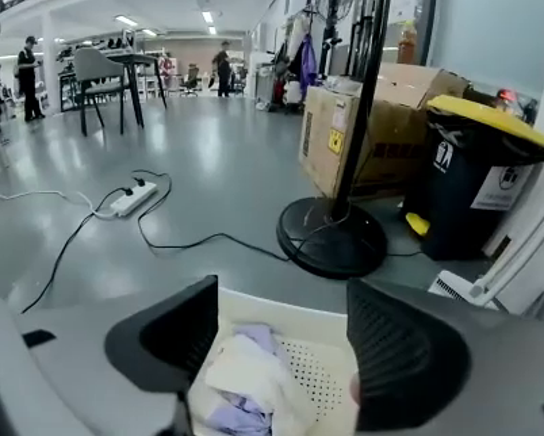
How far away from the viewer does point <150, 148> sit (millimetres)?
I'd estimate 1330 mm.

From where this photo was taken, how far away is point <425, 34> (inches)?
Somewhere near 32.7 in.

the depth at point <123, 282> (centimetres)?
Point <123, 282> sits about 52.0 cm away.

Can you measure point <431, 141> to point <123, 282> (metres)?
Approximately 1.132 m.

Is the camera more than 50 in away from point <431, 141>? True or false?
False.

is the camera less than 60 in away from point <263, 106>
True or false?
False.

